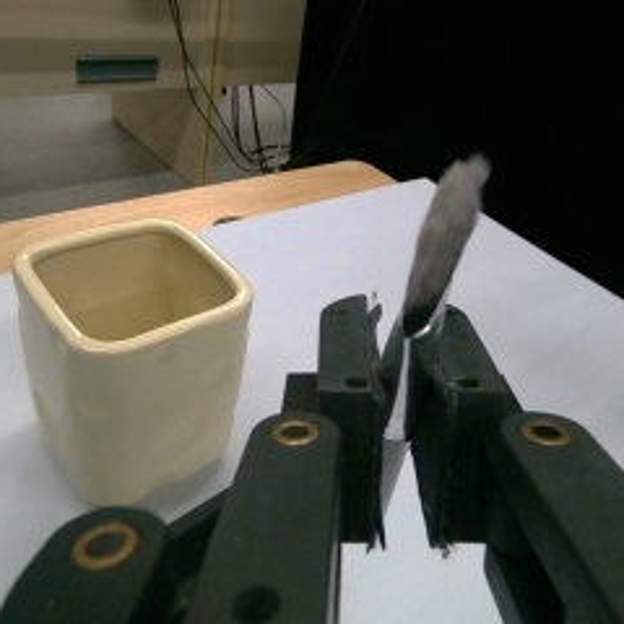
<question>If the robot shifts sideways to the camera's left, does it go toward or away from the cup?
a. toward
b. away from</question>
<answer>a</answer>
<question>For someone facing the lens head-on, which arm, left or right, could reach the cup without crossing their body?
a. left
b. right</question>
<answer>b</answer>
